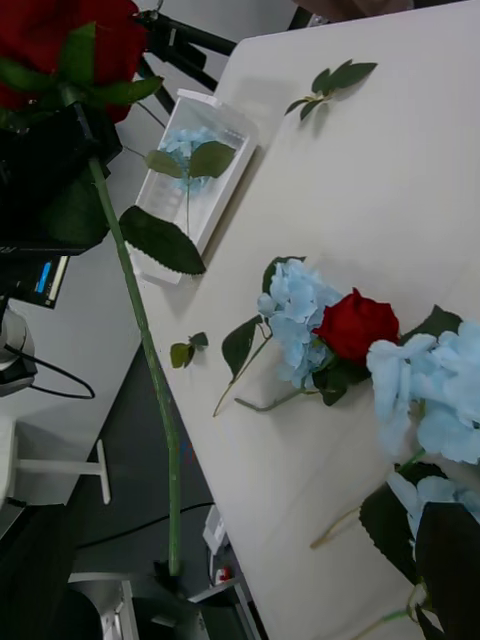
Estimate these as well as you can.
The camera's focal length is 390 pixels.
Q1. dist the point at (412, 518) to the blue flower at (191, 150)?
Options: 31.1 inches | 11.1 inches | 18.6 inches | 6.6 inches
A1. 31.1 inches

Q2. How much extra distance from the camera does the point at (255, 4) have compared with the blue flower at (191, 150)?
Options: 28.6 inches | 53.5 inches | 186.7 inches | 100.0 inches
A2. 53.5 inches

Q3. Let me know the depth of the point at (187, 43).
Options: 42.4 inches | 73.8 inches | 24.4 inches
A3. 42.4 inches

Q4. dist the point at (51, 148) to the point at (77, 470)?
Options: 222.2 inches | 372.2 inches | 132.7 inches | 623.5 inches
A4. 132.7 inches

